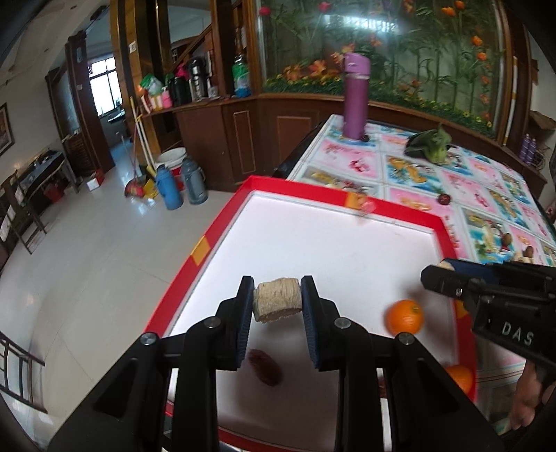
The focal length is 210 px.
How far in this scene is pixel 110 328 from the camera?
83.3cm

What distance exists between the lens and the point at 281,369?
13.0 centimetres

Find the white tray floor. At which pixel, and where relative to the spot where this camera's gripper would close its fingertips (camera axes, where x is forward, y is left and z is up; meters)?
(312, 250), offset (0.081, -0.037, 0.013)

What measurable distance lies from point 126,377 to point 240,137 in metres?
1.501

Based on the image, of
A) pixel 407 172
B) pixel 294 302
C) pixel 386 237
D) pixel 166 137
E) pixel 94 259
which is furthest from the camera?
pixel 166 137

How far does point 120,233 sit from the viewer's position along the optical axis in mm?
1393

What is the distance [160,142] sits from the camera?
163.1 centimetres

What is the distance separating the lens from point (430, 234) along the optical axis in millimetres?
225

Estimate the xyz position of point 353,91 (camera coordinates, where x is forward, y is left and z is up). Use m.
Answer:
(0.396, -0.181, 0.317)

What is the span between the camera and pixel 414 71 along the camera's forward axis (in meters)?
0.822

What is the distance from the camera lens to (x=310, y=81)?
1.083 metres

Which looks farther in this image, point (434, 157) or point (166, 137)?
point (166, 137)

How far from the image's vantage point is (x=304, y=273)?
0.629ft

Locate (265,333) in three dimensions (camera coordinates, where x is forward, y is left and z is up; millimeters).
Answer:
(150, 8, -80)

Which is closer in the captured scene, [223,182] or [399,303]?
[399,303]

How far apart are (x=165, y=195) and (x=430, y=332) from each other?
65.95 inches

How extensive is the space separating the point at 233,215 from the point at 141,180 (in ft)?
6.714

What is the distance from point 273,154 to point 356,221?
4.439ft

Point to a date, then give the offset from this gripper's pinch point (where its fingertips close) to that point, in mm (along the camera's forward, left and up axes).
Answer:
(263, 371), offset (-12, 7, -59)
